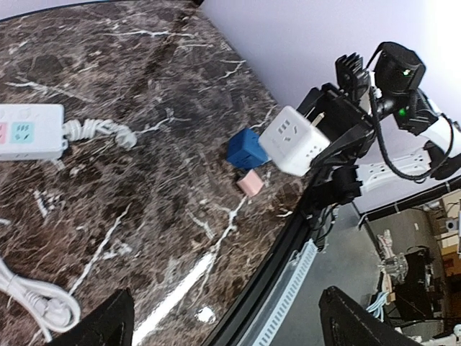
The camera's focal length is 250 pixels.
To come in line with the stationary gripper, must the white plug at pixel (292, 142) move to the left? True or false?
true

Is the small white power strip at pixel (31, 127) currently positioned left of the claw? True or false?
true

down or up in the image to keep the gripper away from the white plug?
down

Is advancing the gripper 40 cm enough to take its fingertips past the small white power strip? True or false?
true

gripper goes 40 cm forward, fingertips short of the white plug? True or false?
false

